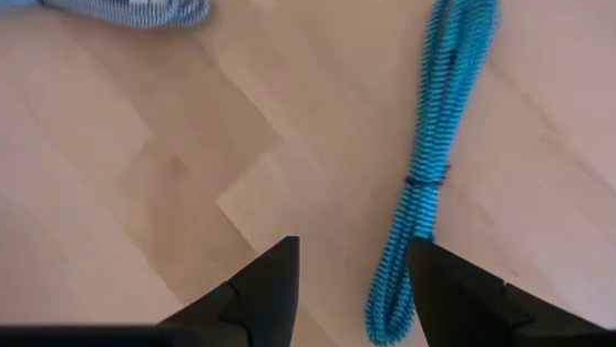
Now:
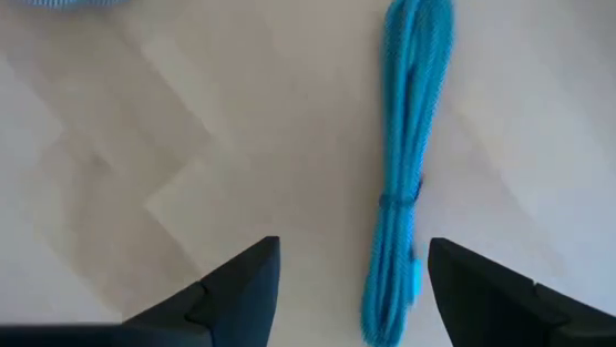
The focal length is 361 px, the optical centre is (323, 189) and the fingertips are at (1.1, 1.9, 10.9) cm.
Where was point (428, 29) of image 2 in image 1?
[472, 21]
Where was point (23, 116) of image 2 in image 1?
[118, 125]
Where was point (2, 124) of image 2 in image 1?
[101, 133]
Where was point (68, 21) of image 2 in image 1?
[160, 42]
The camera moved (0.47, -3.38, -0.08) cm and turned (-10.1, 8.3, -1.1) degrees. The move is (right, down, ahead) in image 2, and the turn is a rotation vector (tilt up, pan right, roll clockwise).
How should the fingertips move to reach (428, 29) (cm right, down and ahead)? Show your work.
Match in image 1: (472, 21)
Lens distortion: small
With the camera's turn undone = (472, 21) rotated by (10.1, -8.3, 1.1) degrees = (429, -50)
Disparity in y = -50 - 29 = -79 px
Pixels from centre = -50 - 189 = -239 px
Depth = (focal length × move down - pixels from centre × move ahead) / disparity = (361 × (-3.38) - (-239) × (-0.08)) / (-79) = (-1220.18 - 19.12) / (-79) = -1239.3 / (-79) = 15.7 cm
Right of the camera = (x - centre x) × depth / focal length = (428 - 323) × 15.7 / 361 = 4.6 cm
Down from the camera = (y - centre y) × depth / focal length = (29 - 189) × 15.7 / 361 = -7.0 cm
From the fingertips = (right, down, depth) - fingertips = (4.6, -7.0, 15.7) - (1.1, 1.9, 10.9) = (3.5, -8.9, 4.8) cm
Is that point where the fingertips would close? no
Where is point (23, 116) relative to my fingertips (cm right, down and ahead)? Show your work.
Match in image 1: (118, 125)
Lens distortion: small
With the camera's turn undone = (118, 125) rotated by (10.1, -8.3, 1.1) degrees = (30, 40)
Disparity in y = 40 - 116 = -76 px
Pixels from centre = 40 - 189 = -149 px
Depth = (focal length × move down - pixels from centre × move ahead) / disparity = (361 × (-3.38) - (-149) × (-0.08)) / (-76) = (-1220.18 - 11.92) / (-76) = -1232.1 / (-76) = 16.2 cm
Right of the camera = (x - centre x) × depth / focal length = (23 - 323) × 16.2 / 361 = -13.5 cm
Down from the camera = (y - centre y) × depth / focal length = (116 - 189) × 16.2 / 361 = -3.3 cm
From the fingertips = (right, down, depth) - fingertips = (-13.5, -3.3, 16.2) - (1.1, 1.9, 10.9) = (-14.6, -5.2, 5.3) cm
Is that point where the fingertips would close? no
